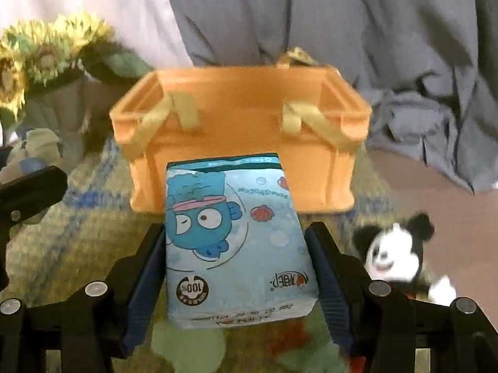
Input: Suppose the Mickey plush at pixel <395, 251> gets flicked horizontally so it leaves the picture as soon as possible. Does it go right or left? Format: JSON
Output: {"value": "right"}
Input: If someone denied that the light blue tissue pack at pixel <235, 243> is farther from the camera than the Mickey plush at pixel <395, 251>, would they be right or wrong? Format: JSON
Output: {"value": "right"}
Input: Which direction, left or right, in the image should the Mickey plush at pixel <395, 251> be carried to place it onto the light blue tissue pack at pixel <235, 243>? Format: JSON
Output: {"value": "left"}
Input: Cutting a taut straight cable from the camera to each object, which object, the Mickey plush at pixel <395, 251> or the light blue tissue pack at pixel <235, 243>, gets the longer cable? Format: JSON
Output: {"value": "the Mickey plush"}
